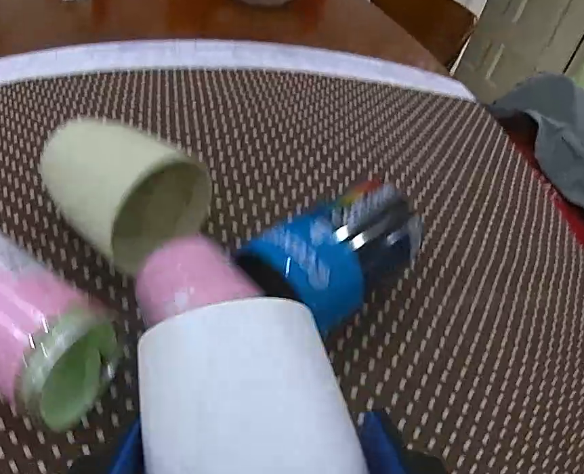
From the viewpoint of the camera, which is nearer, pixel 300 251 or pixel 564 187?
pixel 300 251

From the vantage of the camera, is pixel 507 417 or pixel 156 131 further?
pixel 156 131

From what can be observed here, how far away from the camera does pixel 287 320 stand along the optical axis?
0.115 m

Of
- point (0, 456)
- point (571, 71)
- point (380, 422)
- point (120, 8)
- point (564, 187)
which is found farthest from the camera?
point (571, 71)

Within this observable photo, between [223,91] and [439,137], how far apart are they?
0.246 m

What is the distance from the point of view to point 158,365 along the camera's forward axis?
0.107 metres

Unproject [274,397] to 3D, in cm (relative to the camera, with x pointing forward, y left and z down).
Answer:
(9.7, 0.4, 3.9)

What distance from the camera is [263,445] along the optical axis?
0.088 meters

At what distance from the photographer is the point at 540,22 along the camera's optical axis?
5.634 feet

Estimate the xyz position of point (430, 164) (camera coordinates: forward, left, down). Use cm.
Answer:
(41.7, -14.4, -7.9)

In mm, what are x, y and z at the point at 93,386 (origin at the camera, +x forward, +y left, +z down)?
(196, 106, 78)

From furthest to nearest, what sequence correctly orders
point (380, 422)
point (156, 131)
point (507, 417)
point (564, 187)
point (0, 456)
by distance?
point (564, 187)
point (156, 131)
point (507, 417)
point (0, 456)
point (380, 422)

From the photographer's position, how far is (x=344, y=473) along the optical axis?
0.088 meters

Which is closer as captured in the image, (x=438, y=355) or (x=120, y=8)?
(x=438, y=355)

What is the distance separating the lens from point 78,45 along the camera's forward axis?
0.443m

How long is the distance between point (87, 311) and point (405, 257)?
0.635 feet

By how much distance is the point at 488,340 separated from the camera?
0.957 ft

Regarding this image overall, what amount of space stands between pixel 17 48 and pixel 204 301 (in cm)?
49.2

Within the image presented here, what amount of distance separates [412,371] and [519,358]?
107 millimetres

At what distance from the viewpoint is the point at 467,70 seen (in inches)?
85.53

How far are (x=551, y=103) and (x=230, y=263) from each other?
76.7 centimetres

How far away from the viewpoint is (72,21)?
19.59 inches

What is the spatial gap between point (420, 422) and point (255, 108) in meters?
0.318
